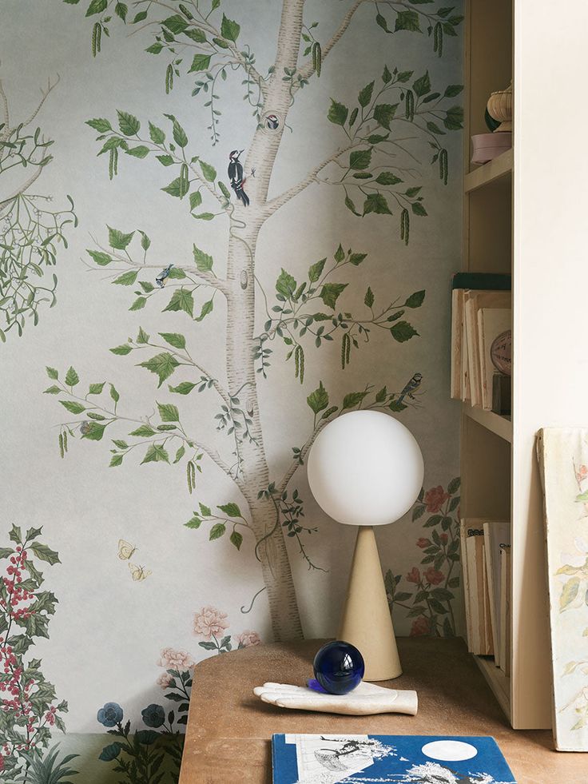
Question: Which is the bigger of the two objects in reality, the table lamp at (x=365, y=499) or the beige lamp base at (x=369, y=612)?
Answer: The table lamp.

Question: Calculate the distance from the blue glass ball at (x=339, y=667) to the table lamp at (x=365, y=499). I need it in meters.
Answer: Roughly 0.26 metres in a straight line.

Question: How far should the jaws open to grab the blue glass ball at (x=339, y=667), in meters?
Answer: I'd say 0.08 metres.

